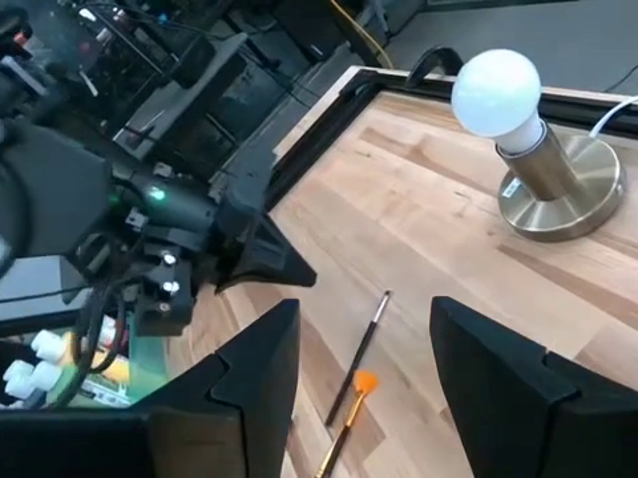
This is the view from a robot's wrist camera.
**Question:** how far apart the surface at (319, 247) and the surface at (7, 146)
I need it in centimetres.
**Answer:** 38.6 cm

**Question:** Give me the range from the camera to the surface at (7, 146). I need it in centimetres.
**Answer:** 21.5 cm

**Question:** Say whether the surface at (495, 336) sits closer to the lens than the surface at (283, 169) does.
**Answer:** yes

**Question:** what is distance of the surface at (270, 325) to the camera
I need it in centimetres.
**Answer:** 8.7 cm

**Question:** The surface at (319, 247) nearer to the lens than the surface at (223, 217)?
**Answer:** no

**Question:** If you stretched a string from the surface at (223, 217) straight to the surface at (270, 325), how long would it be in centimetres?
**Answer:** 19.0 cm

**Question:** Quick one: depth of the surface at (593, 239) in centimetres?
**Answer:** 32.1 cm

